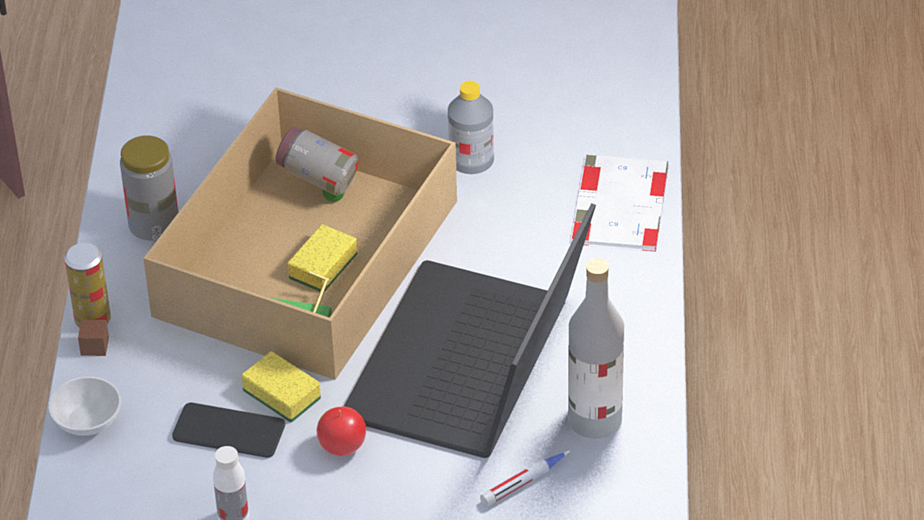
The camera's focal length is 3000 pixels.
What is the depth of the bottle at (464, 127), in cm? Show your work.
Actual size ≈ 6.7 cm
Opposite edges: (448, 127), (493, 127)
Size in the image = 493 − 448 = 45 px
Distance = focal length × actual size ÷ size in the image = 3000 × 6.7 ÷ 45 = 446.7 cm
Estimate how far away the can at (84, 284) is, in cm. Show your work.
Actual size ≈ 5.2 cm
Opposite edges: (69, 287), (105, 282)
Size in the image = √((105 − 69)² + (287 − 282)²) = 36 px
Distance = focal length × actual size ÷ size in the image = 3000 × 5.2 ÷ 36 = 433.3 cm
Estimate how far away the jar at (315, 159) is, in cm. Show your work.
Actual size ≈ 11.9 cm
Opposite edges: (280, 142), (352, 178)
Size in the image = √((352 − 280)² + (178 − 142)²) = 80 px
Distance = focal length × actual size ÷ size in the image = 3000 × 11.9 ÷ 80 = 446.2 cm
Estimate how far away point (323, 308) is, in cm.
431.0
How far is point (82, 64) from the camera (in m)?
5.76
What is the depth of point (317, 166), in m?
4.43
